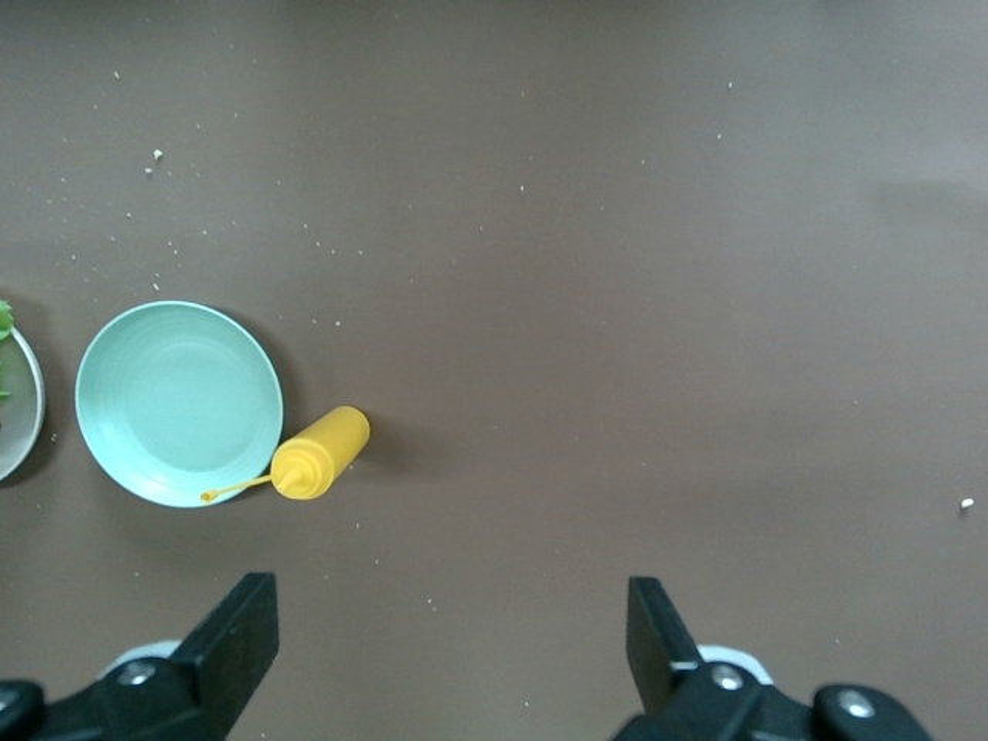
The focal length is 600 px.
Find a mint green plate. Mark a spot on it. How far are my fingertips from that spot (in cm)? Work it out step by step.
Where the fingertips would meet: at (458, 590), depth: about 16.4 cm
Mint green plate: at (178, 400), depth: about 58.1 cm
Forward = object depth - fingertip depth = 58.1 - 16.4 = 41.7 cm
Right of the fingertips: about -30.2 cm
Down from the fingertips: about -3.3 cm
Straight-line distance = sqrt(forward^2 + right^2 + down^2) = sqrt(41.7^2 + (-30.2)^2 + (-3.3)^2) = 51.6 cm
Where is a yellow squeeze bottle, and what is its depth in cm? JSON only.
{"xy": [318, 454], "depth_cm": 44.4}
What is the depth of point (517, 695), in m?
0.622
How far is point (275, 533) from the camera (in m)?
0.603
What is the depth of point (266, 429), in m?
0.576
